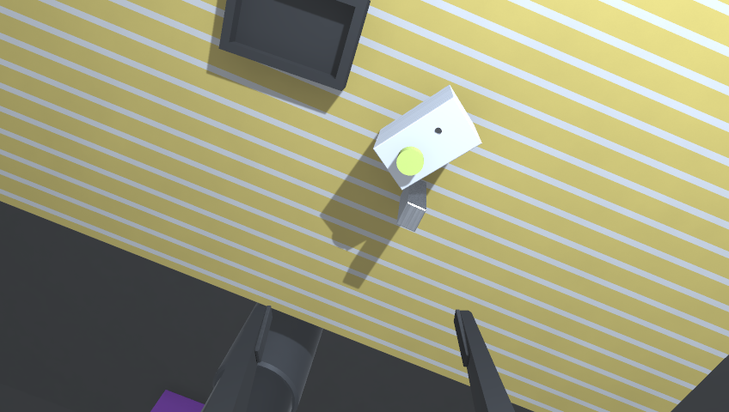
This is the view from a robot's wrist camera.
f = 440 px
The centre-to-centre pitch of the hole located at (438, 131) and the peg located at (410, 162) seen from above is 0.025 m.
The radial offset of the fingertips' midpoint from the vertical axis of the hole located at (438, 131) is 0.042 m.
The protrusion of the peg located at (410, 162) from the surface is 0.008 m.
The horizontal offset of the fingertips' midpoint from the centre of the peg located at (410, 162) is 0.016 m.
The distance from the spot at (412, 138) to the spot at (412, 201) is 0.045 m.
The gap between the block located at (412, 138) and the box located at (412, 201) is 0.009 m.
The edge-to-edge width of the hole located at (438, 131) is 0.005 m.
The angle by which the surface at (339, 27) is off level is 0°.
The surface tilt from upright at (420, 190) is 0°.
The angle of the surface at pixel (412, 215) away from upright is 90°.
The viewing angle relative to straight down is 25°.
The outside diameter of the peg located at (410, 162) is 0.017 m.
